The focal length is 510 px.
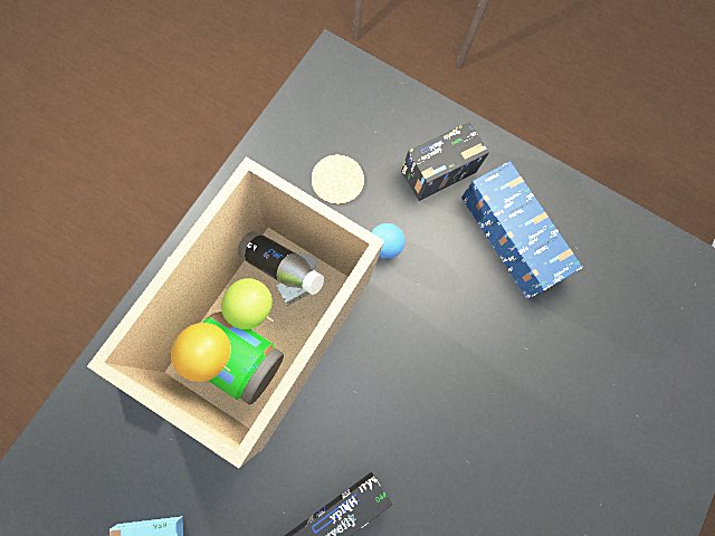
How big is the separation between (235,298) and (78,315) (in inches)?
43.66

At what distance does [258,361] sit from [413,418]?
26.6cm

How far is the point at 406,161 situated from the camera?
0.831m

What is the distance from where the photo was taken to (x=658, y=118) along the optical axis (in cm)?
181.0

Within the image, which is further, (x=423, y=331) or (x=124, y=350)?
(x=423, y=331)

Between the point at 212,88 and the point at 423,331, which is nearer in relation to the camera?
the point at 423,331

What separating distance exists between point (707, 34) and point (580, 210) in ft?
5.237

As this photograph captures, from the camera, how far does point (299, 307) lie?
80.4 cm

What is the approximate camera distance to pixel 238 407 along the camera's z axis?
76.2cm

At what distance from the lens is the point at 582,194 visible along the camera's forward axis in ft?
2.905

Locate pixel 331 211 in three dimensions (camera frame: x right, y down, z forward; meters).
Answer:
(-0.032, -0.068, 0.617)

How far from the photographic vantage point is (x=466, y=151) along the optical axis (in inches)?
31.79

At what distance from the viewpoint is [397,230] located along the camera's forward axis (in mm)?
795

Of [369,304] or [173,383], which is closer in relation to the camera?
[173,383]

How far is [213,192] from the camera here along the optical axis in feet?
2.776

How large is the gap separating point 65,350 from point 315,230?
46.07 inches

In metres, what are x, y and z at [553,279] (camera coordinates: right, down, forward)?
(0.296, 0.018, 0.771)
